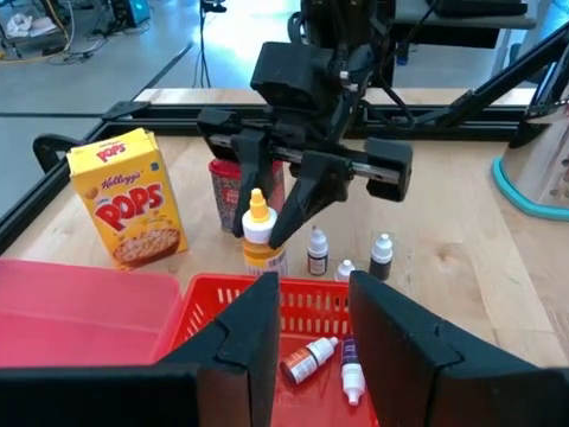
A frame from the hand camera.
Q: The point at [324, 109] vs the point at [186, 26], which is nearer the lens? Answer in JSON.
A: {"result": "point at [324, 109]"}
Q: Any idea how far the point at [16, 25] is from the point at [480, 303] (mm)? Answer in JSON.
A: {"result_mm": 4909}
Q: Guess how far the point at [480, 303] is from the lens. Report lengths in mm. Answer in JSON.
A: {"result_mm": 327}
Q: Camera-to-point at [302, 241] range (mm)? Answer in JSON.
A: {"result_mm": 396}
